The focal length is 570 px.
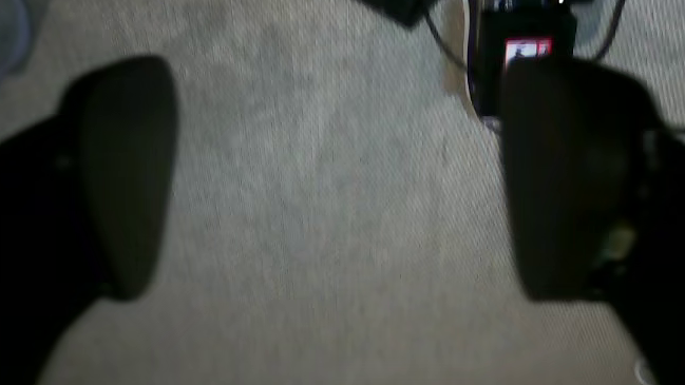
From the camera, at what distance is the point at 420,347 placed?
3.665ft

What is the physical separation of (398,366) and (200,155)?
0.591m

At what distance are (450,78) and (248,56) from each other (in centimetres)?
26.7

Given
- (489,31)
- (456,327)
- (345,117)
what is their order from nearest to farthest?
(489,31) < (345,117) < (456,327)

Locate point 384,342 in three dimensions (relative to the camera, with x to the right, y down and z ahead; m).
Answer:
(0.080, 0.278, 1.115)

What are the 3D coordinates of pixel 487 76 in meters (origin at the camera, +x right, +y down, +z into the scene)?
(0.163, -0.131, 0.632)

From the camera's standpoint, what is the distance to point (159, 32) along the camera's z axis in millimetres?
728

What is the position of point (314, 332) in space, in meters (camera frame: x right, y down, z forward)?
(-0.053, 0.259, 1.112)

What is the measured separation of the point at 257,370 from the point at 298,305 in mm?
233

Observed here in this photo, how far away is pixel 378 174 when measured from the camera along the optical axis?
2.801 feet

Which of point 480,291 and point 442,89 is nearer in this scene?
point 442,89

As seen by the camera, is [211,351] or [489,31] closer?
[489,31]

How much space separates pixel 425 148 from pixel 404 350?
0.478 m

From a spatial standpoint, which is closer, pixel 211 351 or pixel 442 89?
pixel 442 89

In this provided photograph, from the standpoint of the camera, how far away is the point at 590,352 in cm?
110.1

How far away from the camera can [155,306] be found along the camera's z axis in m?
1.105

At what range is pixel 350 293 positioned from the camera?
40.63 inches

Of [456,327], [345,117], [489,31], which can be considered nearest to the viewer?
[489,31]

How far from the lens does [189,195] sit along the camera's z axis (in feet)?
2.991

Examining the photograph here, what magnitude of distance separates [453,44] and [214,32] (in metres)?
0.305

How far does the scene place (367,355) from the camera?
1.148 m

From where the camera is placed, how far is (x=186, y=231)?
0.966 metres

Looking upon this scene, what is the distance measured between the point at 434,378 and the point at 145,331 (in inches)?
22.62
